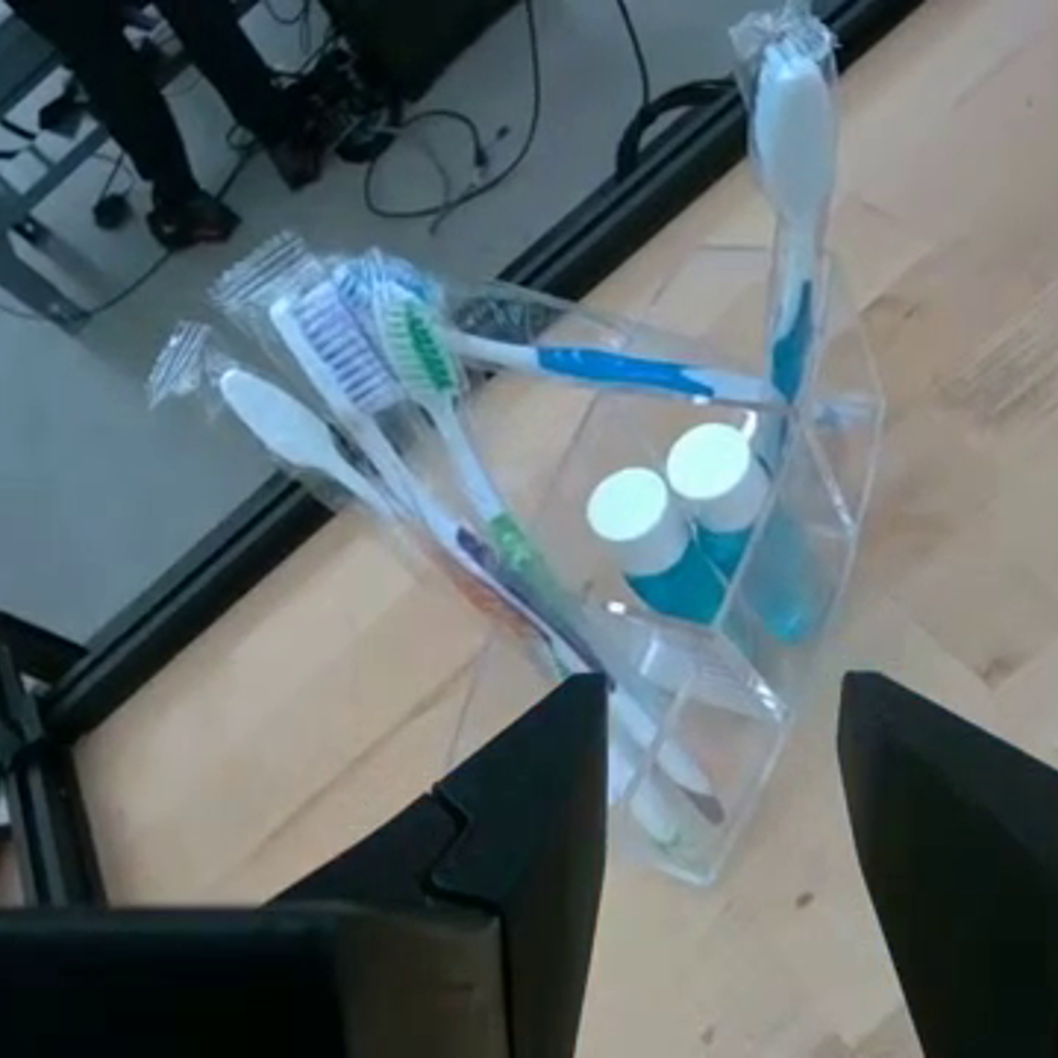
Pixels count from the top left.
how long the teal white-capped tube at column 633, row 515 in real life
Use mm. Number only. 46
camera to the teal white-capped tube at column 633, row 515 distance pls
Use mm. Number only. 240
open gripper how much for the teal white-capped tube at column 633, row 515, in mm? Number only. 21
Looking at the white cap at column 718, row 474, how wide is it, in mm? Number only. 28
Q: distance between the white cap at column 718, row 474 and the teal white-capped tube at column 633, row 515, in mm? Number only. 24
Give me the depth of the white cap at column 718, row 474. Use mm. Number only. 238
